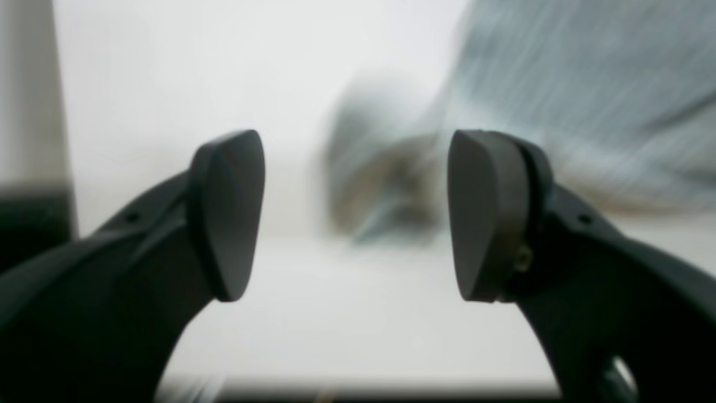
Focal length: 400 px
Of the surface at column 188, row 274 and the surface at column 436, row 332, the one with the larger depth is the surface at column 436, row 332.
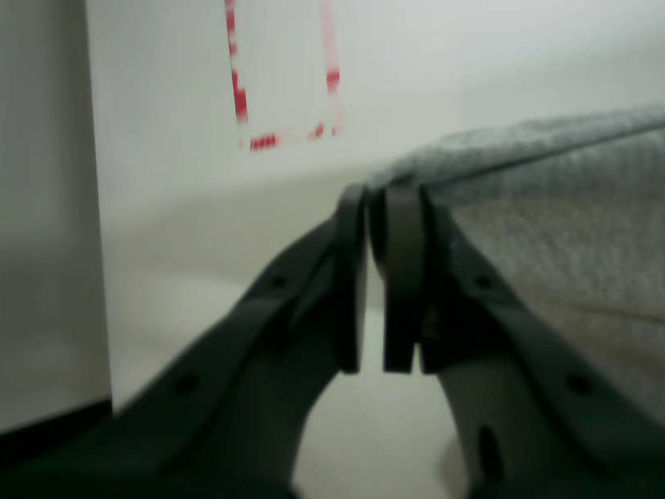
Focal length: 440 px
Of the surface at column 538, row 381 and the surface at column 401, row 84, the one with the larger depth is the surface at column 401, row 84.
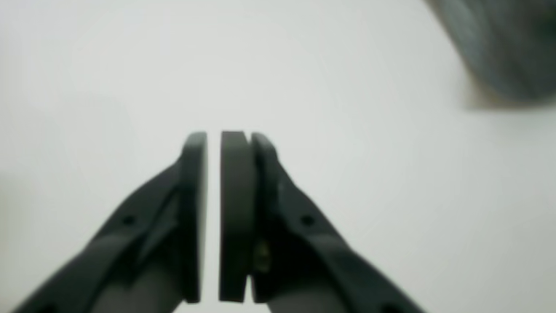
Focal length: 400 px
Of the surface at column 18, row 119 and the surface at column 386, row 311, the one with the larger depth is the surface at column 18, row 119.
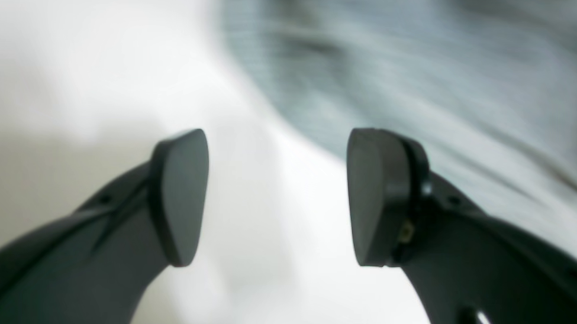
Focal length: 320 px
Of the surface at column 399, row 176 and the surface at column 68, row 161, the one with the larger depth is the surface at column 68, row 161.
